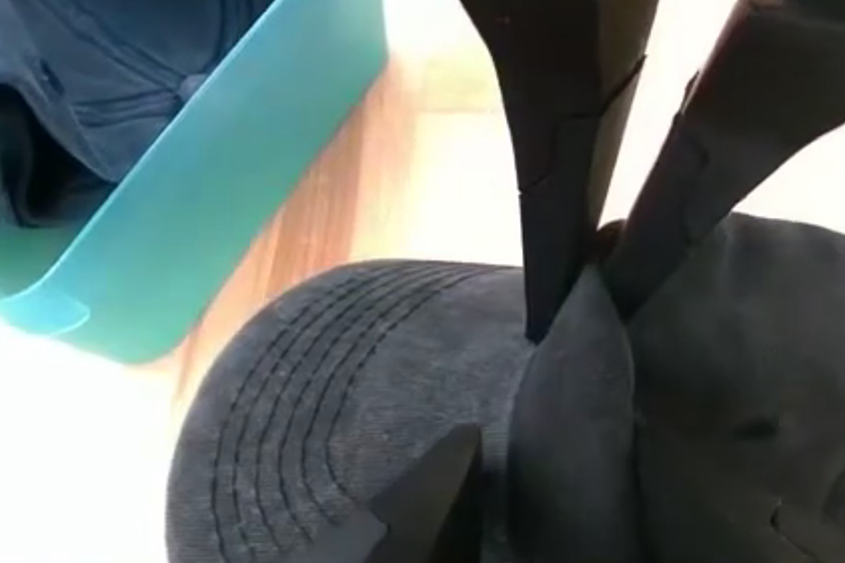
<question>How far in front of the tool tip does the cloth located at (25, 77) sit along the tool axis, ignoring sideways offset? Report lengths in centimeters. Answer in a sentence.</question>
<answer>Along the gripper's pointing direction, the cloth located at (25, 77) lies ahead of the fingertips by 6.6 centimeters.</answer>
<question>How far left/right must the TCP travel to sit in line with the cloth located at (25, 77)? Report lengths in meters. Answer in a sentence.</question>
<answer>Taken left-right from the claw, the cloth located at (25, 77) is located 0.121 meters to the left.</answer>
